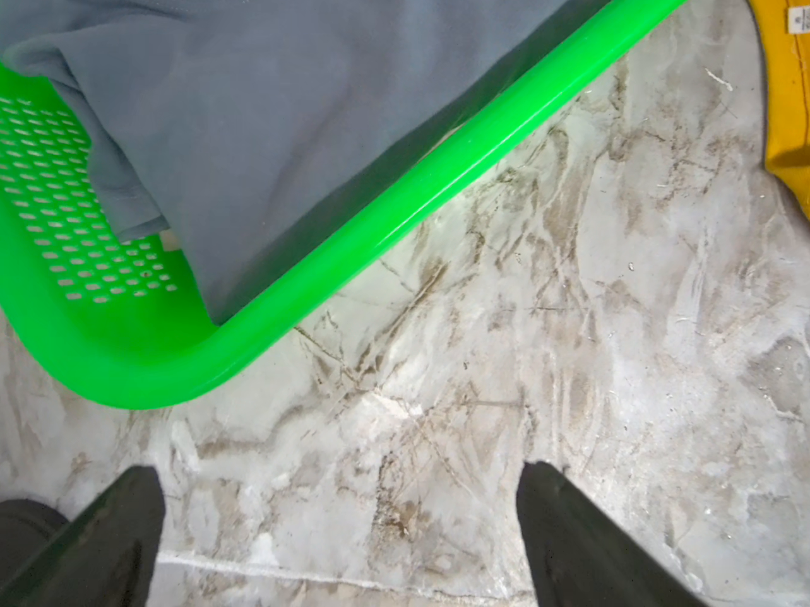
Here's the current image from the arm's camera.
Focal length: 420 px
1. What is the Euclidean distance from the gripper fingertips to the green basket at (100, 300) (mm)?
About 151 mm
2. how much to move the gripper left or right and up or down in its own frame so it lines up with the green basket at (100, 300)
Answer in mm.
112 mm left; 22 mm down
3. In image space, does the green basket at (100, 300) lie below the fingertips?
No
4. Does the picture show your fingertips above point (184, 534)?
Yes
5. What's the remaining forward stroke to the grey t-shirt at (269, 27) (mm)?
About 163 mm
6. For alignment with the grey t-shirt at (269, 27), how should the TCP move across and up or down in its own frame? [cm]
3.6 cm left; 8.2 cm up
